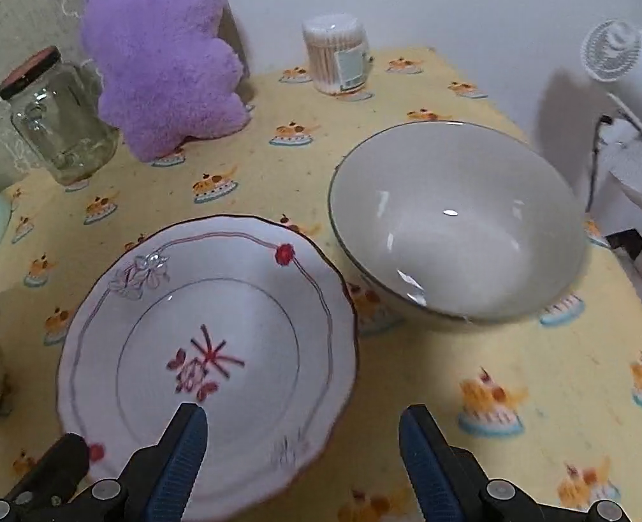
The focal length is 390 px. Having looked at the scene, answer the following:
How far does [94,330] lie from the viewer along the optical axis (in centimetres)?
21.1

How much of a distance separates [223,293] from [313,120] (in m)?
0.185

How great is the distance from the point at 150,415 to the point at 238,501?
3.22 inches

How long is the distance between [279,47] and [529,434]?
42.6 cm

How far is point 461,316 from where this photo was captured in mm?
139

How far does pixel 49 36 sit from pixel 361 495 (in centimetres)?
49.1

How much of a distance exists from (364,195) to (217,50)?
8.20 inches

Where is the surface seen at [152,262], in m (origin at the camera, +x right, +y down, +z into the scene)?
(-0.107, -0.001, 0.234)

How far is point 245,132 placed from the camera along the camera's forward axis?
344 millimetres

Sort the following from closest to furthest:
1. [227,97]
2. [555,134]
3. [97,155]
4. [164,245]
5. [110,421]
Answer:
1. [110,421]
2. [164,245]
3. [227,97]
4. [97,155]
5. [555,134]

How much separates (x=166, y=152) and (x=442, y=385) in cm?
30.6

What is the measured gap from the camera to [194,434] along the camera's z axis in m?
0.099

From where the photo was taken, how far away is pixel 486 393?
0.185 metres

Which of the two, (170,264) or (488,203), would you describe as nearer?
(488,203)

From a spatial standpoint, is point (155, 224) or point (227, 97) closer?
point (155, 224)

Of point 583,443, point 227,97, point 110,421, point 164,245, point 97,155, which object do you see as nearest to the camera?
point 583,443

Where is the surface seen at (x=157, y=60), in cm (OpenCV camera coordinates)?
(-13.0, -17.0, 27.5)

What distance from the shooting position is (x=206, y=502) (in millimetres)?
145

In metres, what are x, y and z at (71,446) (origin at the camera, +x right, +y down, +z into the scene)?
(-0.097, 0.069, 0.117)

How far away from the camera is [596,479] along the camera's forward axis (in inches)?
5.73

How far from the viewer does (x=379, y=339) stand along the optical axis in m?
0.212

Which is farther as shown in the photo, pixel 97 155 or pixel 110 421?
pixel 97 155

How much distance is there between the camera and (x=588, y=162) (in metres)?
0.433
